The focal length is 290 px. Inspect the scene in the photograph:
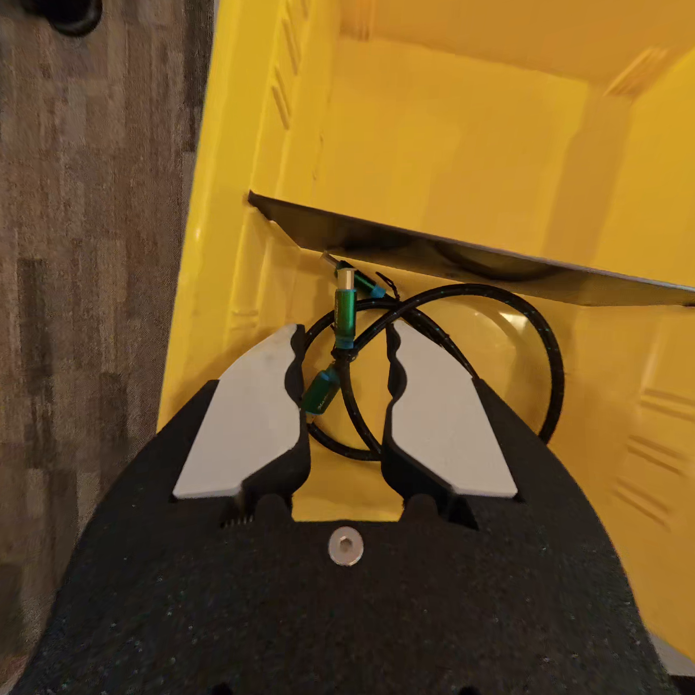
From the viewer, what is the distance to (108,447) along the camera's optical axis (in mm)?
1371

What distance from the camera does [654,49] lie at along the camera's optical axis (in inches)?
5.96

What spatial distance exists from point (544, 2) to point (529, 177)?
0.077m

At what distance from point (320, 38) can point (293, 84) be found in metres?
0.044

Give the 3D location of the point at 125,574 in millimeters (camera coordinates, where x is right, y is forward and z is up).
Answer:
(-38, 49, -38)

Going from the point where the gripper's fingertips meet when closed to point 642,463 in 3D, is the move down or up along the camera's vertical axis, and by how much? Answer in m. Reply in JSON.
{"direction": "down", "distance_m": 0.065}

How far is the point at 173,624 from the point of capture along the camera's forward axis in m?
0.041

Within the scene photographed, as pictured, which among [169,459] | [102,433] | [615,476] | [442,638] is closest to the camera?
[442,638]

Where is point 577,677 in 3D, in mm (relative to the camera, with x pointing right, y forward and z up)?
(29, 37, -42)

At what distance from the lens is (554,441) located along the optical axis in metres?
0.188

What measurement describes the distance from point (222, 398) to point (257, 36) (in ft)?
0.395

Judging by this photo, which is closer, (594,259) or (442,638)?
(442,638)

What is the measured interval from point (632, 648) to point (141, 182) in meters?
1.688

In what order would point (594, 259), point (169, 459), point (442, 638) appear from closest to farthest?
point (442, 638)
point (169, 459)
point (594, 259)

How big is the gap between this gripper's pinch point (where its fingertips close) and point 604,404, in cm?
14.9

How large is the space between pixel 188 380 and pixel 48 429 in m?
1.891

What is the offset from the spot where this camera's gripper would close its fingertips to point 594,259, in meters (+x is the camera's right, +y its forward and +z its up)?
(0.157, 0.040, 0.046)

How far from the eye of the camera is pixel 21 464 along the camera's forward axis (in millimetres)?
1389

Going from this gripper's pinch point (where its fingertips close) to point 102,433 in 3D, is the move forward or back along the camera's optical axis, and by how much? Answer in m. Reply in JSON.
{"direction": "forward", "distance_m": 1.221}

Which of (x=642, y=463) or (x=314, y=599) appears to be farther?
(x=642, y=463)

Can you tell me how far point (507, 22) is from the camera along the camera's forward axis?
0.156m

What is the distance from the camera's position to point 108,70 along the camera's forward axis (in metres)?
1.206

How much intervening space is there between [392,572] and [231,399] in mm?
60

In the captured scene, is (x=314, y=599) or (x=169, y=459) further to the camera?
(x=169, y=459)

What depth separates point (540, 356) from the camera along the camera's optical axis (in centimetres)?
19.1

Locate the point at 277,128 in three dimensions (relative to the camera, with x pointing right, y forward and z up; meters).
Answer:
(-0.030, 0.125, 0.094)

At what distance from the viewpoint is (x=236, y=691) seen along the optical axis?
0.036 m
